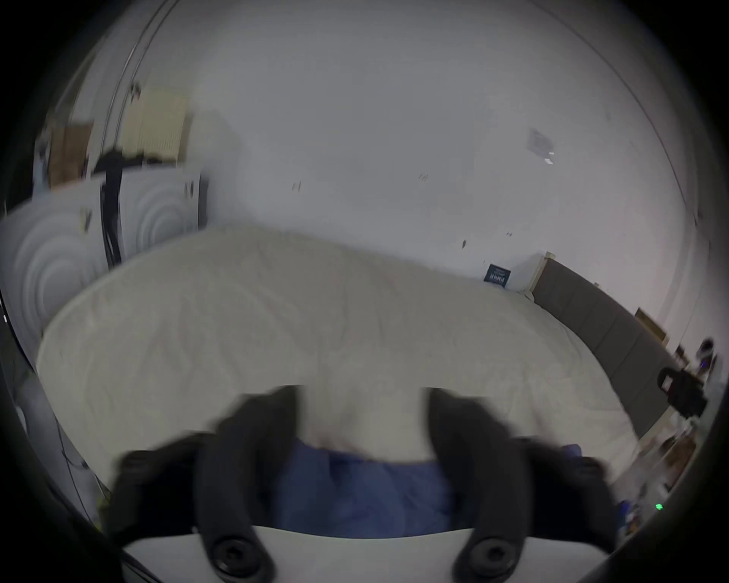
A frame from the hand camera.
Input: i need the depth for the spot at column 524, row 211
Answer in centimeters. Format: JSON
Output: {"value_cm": 100}
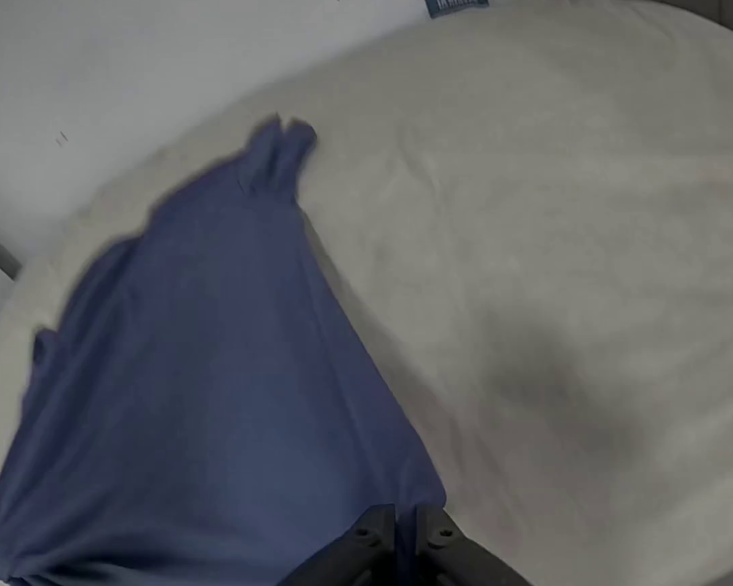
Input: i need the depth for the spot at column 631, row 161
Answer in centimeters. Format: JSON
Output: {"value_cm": 25}
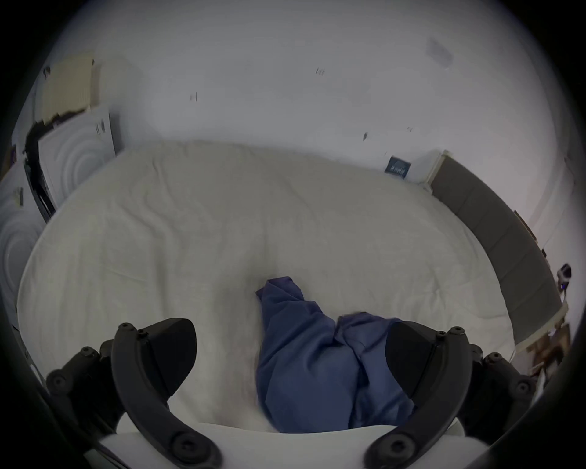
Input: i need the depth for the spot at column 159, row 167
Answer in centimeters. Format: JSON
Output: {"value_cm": 48}
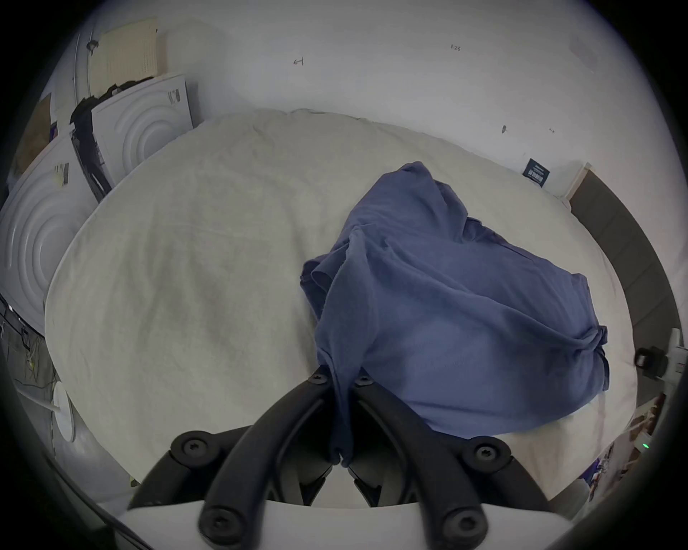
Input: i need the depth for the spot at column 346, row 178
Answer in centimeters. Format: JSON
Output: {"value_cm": 34}
